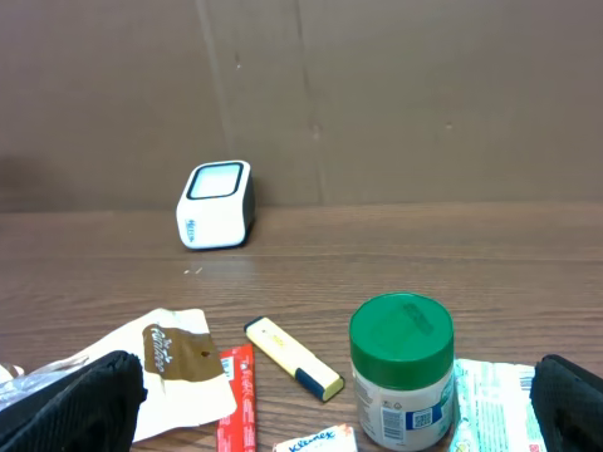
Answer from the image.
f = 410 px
how far is the jar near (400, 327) away from the gripper tips
Answer: 16.3 cm.
